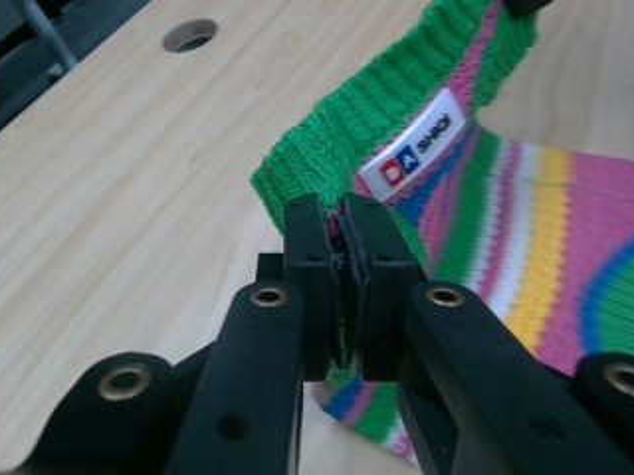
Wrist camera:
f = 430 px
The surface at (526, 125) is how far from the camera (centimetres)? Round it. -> I'd say 24 cm.
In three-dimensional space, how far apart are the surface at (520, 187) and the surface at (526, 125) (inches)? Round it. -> roughly 2 in
